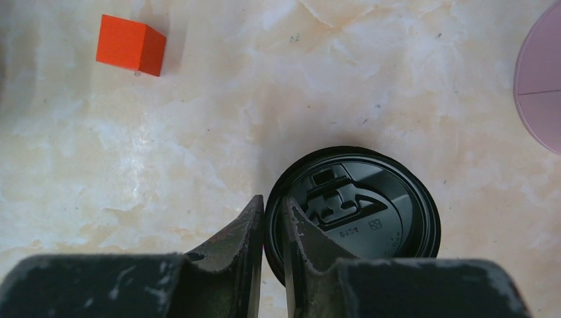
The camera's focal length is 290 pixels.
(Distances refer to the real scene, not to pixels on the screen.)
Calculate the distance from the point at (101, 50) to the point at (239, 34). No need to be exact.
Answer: Around 8 cm.
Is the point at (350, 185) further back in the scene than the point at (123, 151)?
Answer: No.
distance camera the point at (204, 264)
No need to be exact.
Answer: Around 7 cm.
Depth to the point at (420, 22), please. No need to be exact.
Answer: Around 17 cm.
